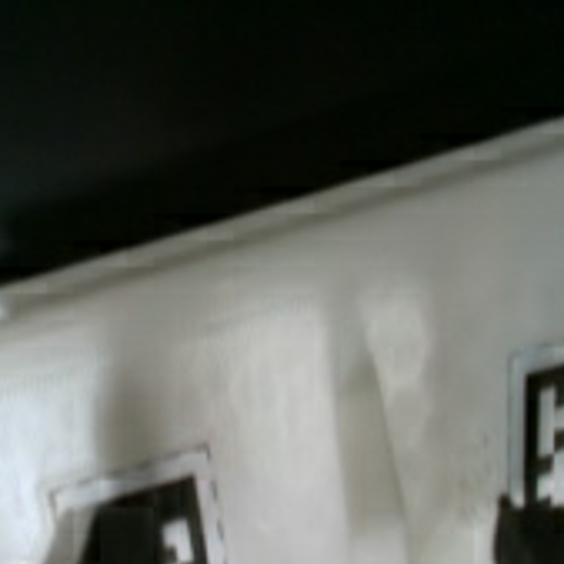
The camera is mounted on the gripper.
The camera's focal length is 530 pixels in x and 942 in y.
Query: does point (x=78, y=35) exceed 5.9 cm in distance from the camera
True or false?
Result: true
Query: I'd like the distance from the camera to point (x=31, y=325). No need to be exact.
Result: 8 cm
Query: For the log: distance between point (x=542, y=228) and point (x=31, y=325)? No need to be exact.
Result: 8 cm
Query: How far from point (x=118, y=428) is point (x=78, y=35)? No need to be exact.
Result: 4 cm
